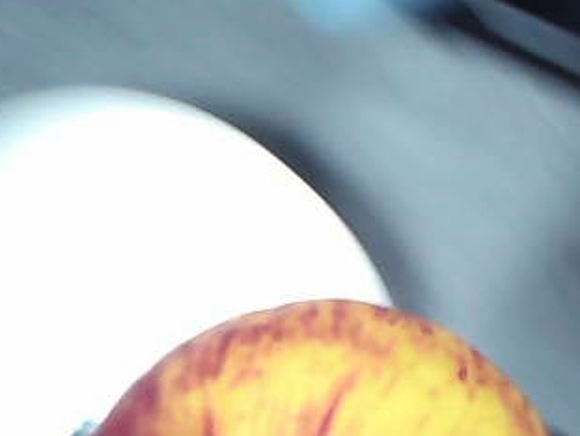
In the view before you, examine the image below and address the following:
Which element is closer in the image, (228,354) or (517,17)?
(228,354)

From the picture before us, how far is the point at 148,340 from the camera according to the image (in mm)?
305

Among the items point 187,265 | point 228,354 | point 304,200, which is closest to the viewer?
point 228,354

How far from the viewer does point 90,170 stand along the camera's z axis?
0.312m

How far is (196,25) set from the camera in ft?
1.071

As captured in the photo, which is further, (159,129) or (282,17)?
(282,17)

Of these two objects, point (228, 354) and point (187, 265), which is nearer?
point (228, 354)

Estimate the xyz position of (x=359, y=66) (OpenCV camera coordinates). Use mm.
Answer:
(25, -55, 310)

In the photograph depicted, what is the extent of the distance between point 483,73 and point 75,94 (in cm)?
15.4

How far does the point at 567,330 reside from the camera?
0.913 ft

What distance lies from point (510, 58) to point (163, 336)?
0.158 m

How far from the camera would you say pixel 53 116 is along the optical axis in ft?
1.069

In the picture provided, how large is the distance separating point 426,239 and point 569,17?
8.9cm

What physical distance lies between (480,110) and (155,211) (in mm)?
122

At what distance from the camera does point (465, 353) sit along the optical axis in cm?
10.4

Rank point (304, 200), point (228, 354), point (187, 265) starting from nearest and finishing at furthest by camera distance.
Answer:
point (228, 354) < point (304, 200) < point (187, 265)

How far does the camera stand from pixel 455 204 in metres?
0.294

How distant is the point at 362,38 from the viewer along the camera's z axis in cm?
31.1

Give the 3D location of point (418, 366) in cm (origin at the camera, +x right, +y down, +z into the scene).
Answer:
(1.5, 1.7, 9.7)

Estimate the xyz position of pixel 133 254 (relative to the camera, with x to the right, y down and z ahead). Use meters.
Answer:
(-0.058, 0.014, 0.311)

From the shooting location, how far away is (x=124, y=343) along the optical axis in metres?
0.306

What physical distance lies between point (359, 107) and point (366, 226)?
0.044m
